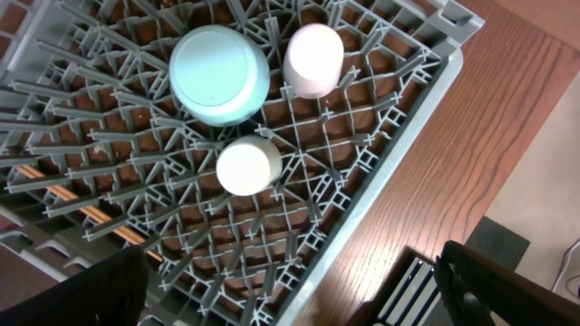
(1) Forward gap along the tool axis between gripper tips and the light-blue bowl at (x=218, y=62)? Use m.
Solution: 0.261m
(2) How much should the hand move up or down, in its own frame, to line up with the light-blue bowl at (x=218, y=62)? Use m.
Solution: 0.036m up
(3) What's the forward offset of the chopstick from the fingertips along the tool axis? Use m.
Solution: 0.269m
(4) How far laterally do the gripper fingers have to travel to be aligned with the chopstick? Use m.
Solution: 0.267m to the left
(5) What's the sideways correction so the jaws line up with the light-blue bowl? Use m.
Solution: 0.076m to the left
